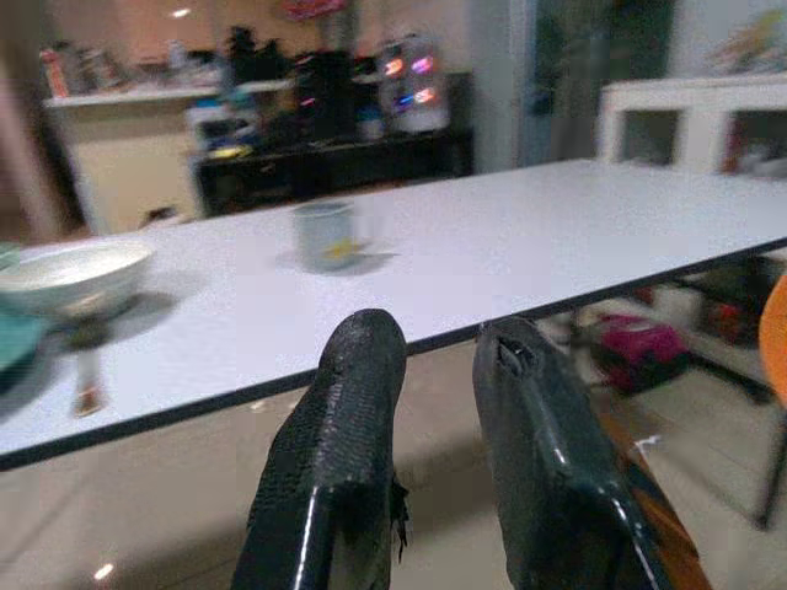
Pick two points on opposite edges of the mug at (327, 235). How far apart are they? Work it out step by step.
Physical size: about 7.1 cm
Edges: (298, 239), (354, 232)
Size in pixels = sqrt((354 - 298)^2 + (239 - 232)^2) = 56 px
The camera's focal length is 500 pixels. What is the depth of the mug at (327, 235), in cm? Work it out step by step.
Distance from the camera = focal length * physical size / size in pixels = 500 * 7.1 / 56 = 63.4 cm
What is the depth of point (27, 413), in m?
0.411
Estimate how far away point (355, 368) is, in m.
0.075
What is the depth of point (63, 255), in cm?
57.7
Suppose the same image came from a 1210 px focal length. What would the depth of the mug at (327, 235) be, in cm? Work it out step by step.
Distance from the camera = focal length * physical size / size in pixels = 1210 * 7.1 / 56 = 153.4 cm
